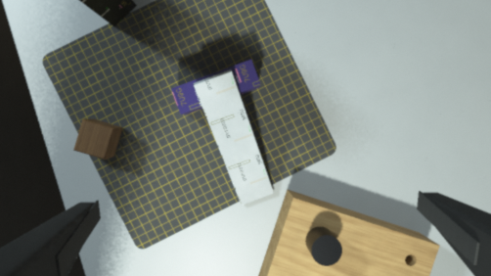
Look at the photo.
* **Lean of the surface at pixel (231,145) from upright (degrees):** 67
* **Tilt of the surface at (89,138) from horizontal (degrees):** 0
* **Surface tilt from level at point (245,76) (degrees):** 0
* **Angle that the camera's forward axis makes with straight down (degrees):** 4
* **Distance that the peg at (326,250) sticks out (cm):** 3.5
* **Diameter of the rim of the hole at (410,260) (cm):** 1.4
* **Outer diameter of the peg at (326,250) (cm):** 3.6
